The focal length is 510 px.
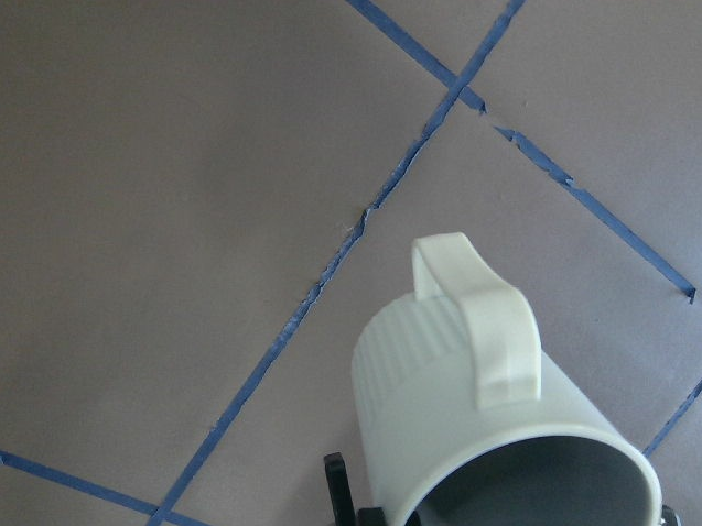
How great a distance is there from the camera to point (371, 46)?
0.340 m

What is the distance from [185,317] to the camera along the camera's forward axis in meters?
0.360

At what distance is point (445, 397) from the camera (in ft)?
0.533

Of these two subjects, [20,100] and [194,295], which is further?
[194,295]

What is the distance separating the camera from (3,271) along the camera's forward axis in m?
0.324

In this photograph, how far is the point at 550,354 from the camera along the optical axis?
0.449m

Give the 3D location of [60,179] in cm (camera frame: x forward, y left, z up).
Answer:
(31.7, 18.0, 5.2)

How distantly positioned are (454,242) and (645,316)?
1.154 feet

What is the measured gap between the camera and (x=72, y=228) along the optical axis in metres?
0.327

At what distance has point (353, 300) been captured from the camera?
38.8 cm

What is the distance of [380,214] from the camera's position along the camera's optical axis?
14.73 inches

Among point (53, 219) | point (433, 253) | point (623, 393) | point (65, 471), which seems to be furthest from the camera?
point (623, 393)

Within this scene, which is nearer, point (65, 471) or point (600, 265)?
point (65, 471)

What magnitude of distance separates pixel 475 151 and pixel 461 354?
0.797 ft

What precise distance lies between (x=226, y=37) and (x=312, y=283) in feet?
0.564

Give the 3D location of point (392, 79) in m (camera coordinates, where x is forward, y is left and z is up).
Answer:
(0.350, -0.029, 0.125)

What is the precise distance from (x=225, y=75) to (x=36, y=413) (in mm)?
263
